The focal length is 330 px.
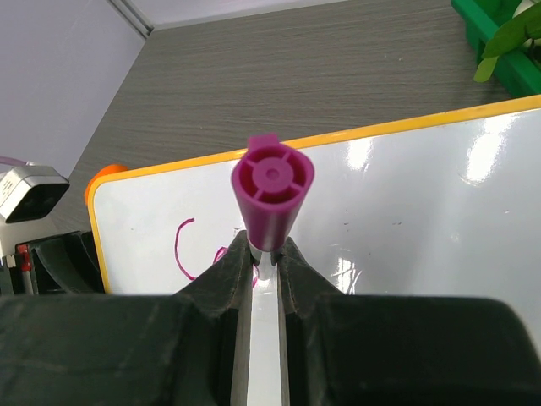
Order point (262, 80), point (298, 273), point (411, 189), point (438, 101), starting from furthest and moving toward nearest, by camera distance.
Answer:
1. point (262, 80)
2. point (438, 101)
3. point (411, 189)
4. point (298, 273)

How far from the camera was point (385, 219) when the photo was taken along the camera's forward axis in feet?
0.56

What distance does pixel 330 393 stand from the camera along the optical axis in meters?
0.04

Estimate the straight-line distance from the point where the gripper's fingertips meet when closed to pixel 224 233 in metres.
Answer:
0.07

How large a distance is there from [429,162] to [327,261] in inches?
2.94

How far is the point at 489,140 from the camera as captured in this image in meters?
0.14

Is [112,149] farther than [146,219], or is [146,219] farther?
[112,149]

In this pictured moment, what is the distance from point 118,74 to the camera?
71.4cm

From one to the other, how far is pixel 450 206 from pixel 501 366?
14.1cm

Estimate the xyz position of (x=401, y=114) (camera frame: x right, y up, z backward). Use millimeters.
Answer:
(140, 95, -354)

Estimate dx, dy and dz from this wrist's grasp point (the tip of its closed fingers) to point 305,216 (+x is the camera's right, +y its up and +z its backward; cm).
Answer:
(2.2, 1.0, -3.8)

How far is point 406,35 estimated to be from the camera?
394 millimetres

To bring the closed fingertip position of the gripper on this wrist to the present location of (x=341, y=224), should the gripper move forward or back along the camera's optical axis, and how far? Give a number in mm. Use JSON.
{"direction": "forward", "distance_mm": 31}

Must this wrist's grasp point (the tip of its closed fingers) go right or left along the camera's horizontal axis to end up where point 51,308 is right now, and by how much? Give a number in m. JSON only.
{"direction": "left", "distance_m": 0.020}

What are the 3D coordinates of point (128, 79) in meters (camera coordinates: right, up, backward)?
(-0.288, 0.246, -0.659)

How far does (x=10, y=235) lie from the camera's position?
247 mm

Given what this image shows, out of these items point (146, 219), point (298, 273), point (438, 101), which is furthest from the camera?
point (438, 101)

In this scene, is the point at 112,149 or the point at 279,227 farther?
the point at 112,149

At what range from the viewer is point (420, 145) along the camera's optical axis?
0.16 m

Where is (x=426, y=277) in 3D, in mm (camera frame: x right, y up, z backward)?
(78, -37, -166)

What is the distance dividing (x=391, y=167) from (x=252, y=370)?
160 millimetres

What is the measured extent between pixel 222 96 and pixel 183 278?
344 millimetres

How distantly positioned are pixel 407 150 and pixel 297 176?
0.376 feet

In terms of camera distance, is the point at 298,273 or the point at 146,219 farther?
the point at 146,219

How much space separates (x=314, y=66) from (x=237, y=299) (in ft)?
1.39

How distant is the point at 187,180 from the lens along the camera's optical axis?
0.716 ft

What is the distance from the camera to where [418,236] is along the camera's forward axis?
16.4 cm
